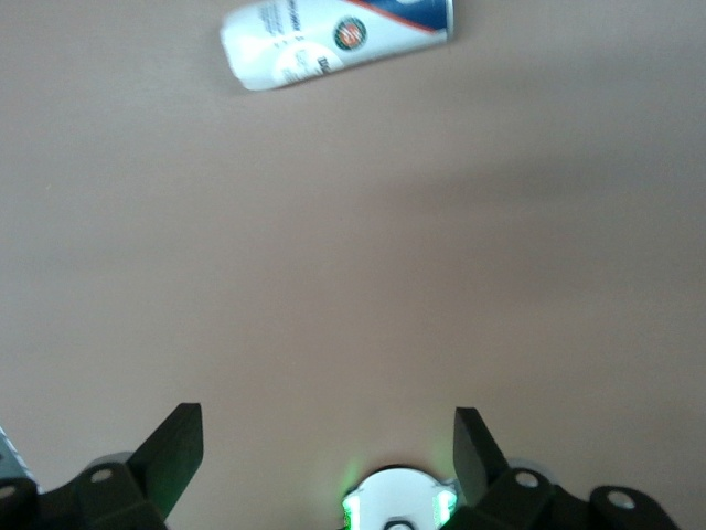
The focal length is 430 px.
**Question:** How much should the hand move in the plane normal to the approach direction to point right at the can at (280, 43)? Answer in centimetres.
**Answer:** left: 5.9 / up: 24.7

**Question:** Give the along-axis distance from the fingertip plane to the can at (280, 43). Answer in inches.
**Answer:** 9.6

